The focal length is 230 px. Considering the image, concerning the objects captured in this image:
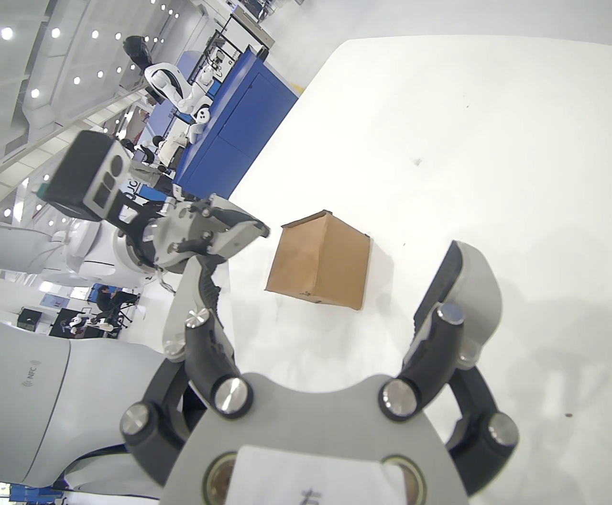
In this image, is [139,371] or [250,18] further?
[250,18]

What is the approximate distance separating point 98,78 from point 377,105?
21.925 ft

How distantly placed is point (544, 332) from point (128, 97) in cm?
692.5

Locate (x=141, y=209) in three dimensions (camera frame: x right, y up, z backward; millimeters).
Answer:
(-194, 34, -244)

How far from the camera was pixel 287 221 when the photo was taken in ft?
1.395

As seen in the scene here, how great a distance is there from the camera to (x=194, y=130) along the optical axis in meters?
1.130

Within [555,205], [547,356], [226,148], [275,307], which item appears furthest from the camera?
[226,148]

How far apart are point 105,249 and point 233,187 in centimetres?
88.0

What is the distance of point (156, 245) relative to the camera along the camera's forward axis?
22.7 centimetres

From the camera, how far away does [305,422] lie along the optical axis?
5.0 cm

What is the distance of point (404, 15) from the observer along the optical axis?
1.821 meters

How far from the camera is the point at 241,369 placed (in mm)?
355

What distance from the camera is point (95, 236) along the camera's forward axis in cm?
25.2

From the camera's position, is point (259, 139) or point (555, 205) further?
point (259, 139)

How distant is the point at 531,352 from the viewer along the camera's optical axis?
0.479 feet

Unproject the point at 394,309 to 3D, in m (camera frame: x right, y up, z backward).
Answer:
(0.079, -0.068, -0.224)

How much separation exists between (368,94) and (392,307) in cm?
37.0

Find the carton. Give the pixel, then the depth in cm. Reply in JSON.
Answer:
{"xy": [317, 270], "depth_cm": 21.6}
